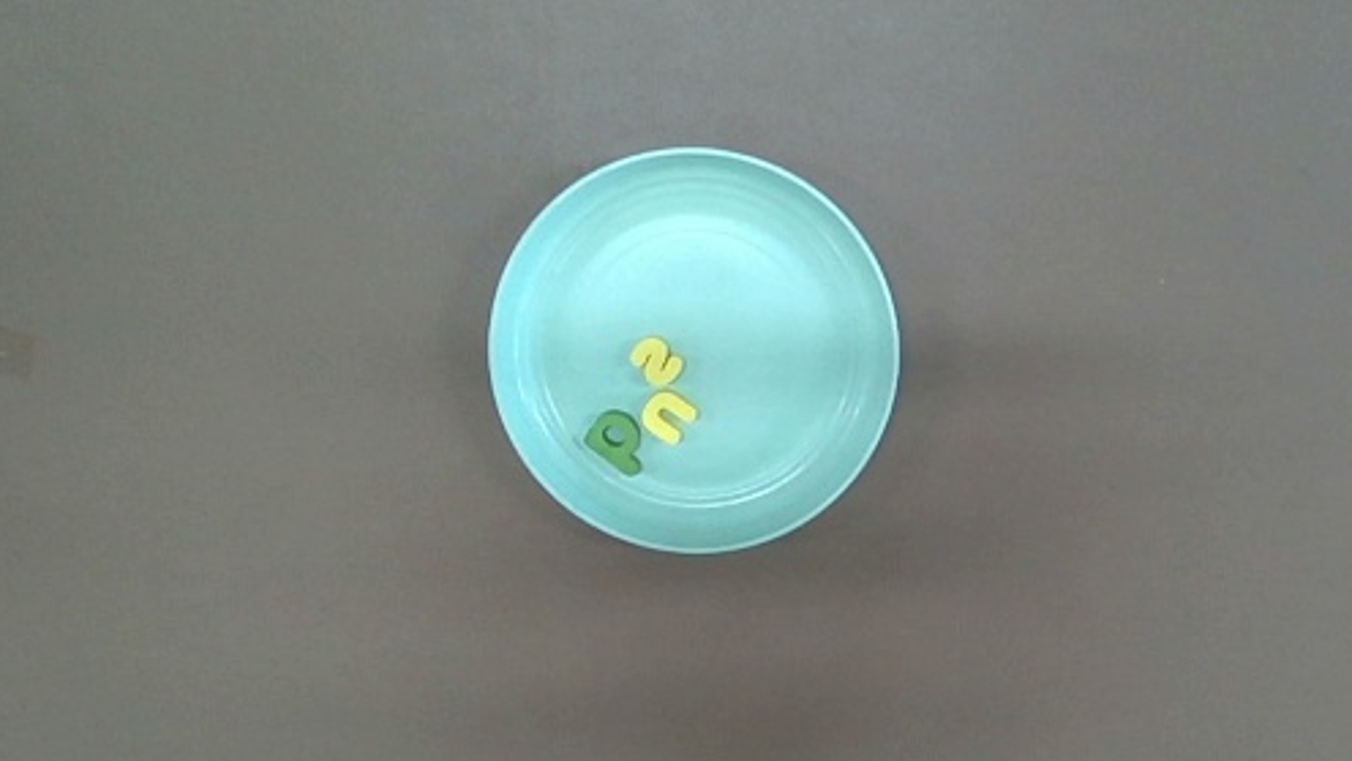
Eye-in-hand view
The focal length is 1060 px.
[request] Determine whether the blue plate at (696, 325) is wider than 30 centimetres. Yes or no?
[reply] no
